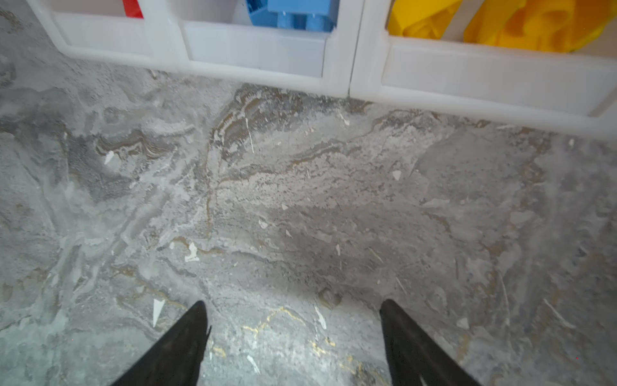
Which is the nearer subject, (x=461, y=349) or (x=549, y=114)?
(x=549, y=114)

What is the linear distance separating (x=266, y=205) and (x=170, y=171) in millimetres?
88

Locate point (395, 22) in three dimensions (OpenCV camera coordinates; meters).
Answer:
(0.054, -0.083, 0.114)

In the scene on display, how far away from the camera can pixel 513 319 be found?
116 millimetres

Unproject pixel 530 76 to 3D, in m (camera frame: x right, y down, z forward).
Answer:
(0.101, -0.045, 0.092)

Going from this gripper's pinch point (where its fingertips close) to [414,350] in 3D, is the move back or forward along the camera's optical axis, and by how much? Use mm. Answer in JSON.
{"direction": "back", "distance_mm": 26}

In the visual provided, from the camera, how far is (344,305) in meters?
0.14

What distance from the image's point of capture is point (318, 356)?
13.6 cm

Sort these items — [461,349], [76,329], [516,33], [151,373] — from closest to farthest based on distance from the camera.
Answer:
[151,373], [516,33], [461,349], [76,329]

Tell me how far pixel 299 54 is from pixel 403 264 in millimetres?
130

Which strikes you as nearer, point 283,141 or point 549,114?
point 549,114

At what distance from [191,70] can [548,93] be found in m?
0.19

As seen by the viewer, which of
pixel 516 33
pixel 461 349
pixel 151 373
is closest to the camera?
pixel 151 373

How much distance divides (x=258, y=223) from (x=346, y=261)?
0.212ft

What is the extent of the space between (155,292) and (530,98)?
25.1 centimetres

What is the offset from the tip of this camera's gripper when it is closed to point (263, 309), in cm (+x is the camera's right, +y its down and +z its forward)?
(-1.9, 2.6, 5.2)

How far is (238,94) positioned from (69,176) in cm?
17.9

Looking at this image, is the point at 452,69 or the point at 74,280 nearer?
the point at 452,69

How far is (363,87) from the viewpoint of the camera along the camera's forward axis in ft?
0.37

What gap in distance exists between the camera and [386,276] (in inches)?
5.21

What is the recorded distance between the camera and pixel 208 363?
15.1 cm

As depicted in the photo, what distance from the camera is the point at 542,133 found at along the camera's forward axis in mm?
123

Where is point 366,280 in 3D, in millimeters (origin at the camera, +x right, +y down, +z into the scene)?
(46, 54, 135)

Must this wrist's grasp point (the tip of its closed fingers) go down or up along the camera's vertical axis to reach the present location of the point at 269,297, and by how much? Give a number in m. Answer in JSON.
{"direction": "down", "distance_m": 0.018}

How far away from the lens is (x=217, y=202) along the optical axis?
164mm

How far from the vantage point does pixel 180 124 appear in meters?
0.18

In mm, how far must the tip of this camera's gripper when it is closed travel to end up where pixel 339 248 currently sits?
57
